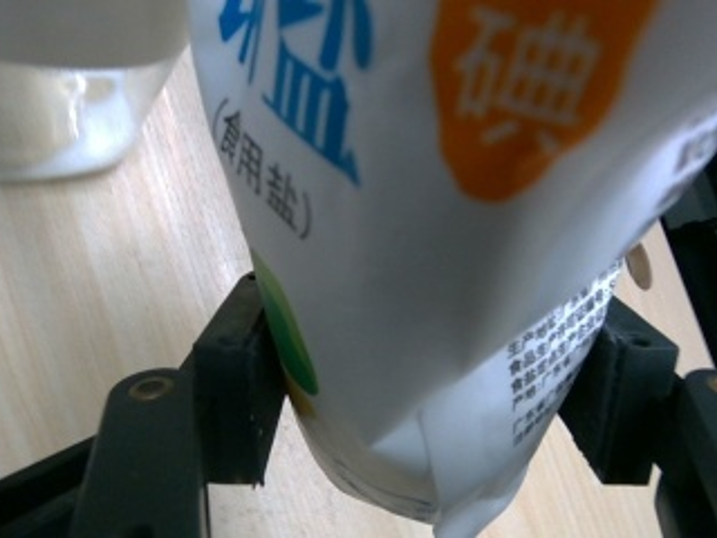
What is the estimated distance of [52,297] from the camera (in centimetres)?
14.8

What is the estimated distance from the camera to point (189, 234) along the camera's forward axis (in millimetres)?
178

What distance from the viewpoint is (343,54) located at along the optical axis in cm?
4.3

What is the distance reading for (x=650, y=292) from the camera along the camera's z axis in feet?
1.291

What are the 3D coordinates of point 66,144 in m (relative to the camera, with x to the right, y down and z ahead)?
(-0.093, -0.040, 0.156)

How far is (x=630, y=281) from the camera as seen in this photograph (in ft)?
1.232

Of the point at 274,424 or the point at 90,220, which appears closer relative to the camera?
the point at 274,424

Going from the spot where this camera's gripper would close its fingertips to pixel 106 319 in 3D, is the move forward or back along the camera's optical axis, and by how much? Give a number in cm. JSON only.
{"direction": "forward", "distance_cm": 4.3}

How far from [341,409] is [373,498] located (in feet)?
0.077

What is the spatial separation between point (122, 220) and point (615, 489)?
1.008 feet

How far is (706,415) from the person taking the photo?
2.42 inches

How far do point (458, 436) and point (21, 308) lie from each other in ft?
0.447

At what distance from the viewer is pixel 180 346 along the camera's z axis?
6.57 inches

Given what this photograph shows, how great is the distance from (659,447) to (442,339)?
4.5cm

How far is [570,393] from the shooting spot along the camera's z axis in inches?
3.41

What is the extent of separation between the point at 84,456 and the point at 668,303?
459mm

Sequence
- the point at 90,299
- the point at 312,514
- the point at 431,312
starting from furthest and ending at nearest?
the point at 312,514 → the point at 90,299 → the point at 431,312

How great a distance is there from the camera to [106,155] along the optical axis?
16.5 cm

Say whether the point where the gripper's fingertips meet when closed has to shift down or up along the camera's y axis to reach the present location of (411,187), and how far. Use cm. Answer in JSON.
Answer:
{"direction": "up", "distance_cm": 1.6}

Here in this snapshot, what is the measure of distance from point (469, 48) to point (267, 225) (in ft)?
0.102

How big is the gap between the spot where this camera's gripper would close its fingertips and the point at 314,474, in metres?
0.103

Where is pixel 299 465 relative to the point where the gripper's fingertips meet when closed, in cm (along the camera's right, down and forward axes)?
(-3.3, 6.4, 6.9)

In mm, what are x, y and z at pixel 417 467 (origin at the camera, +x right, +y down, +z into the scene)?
(8, 28, 69)

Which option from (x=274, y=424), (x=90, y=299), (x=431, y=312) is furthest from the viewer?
(x=90, y=299)

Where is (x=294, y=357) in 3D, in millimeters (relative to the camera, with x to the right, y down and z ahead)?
(-9, 13, 71)

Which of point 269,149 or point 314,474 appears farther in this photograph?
point 314,474

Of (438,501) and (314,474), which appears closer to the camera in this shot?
(438,501)
